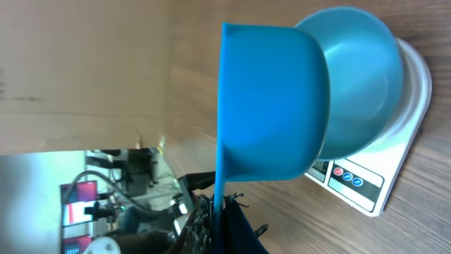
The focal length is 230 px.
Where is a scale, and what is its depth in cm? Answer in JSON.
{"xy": [357, 176], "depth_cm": 30.0}
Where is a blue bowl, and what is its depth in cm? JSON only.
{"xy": [356, 39], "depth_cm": 27.3}
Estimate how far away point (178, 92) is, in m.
0.878
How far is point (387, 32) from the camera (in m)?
0.194
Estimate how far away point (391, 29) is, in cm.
28.2
